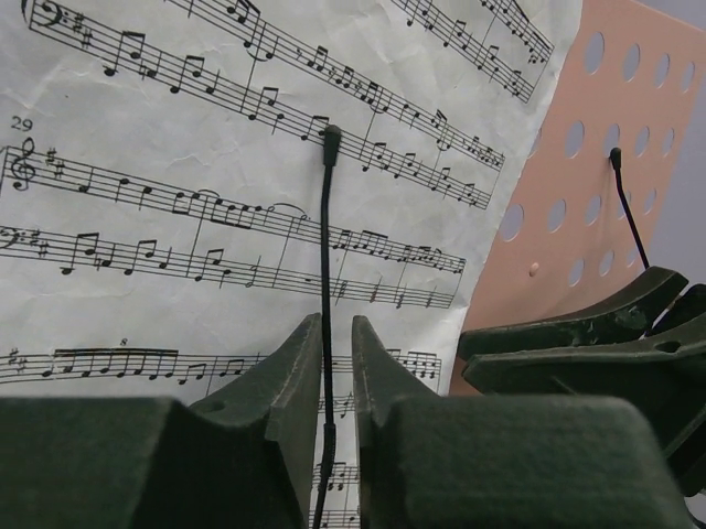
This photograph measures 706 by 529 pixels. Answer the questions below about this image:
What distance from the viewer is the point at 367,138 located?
152 millimetres

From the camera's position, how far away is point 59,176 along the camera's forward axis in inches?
4.07

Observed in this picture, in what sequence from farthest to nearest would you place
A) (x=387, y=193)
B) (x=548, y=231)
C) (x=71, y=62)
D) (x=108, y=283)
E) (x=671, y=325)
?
(x=548, y=231)
(x=671, y=325)
(x=387, y=193)
(x=108, y=283)
(x=71, y=62)

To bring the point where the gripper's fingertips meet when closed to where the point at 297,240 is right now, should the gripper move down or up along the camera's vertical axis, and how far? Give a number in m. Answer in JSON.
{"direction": "up", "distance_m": 0.029}

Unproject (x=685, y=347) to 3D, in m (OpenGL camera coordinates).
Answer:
(0.130, -0.031, -0.169)

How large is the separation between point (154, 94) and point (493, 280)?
0.182m

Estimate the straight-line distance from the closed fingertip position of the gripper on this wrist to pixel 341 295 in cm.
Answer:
2.4

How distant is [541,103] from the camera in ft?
0.663

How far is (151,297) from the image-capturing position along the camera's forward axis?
127 mm

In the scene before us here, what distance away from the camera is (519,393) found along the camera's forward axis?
18.9cm

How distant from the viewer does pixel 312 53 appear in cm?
13.0

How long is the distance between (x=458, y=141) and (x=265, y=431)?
14.7 cm

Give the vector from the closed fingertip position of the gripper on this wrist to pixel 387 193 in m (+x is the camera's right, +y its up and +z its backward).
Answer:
(0.019, 0.048, -0.017)

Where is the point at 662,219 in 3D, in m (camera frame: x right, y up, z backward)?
(0.238, 0.039, -0.333)

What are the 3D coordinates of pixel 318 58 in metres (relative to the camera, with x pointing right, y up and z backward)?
(-0.012, 0.064, -0.131)

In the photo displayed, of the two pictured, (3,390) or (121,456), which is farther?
(3,390)

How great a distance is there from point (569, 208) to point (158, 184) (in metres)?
0.226

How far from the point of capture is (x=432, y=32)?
0.500 ft

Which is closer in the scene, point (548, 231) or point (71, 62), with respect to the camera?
point (71, 62)

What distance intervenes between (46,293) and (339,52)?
108 mm

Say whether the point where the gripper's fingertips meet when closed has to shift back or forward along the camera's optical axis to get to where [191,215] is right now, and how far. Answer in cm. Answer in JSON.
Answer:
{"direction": "back", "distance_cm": 2.4}

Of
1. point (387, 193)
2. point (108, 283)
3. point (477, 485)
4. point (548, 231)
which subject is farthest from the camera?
point (548, 231)

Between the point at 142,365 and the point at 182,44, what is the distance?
92 millimetres

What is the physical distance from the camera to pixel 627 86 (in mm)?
236

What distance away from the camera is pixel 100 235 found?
113 mm

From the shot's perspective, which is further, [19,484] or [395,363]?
[395,363]

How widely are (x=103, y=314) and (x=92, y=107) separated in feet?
0.181
